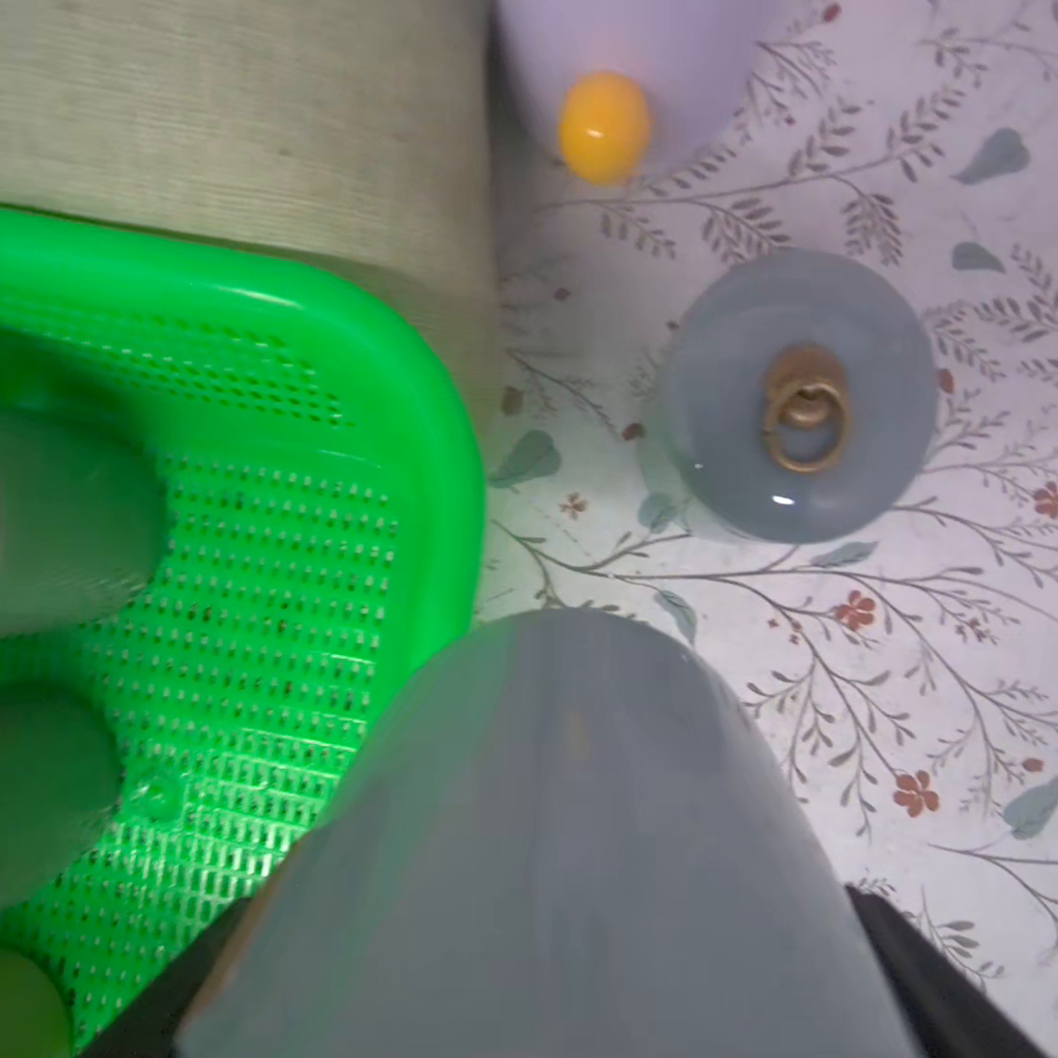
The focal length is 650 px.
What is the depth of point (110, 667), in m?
0.282
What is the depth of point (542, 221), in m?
0.277
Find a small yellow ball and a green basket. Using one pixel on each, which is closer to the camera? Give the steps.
Small yellow ball: pixel (605, 127), depth ≈ 20.9 cm
Green basket: pixel (289, 404), depth ≈ 24.8 cm
Compare the depths: 20.9 < 24.8
Answer: small yellow ball
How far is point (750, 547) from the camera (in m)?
0.276
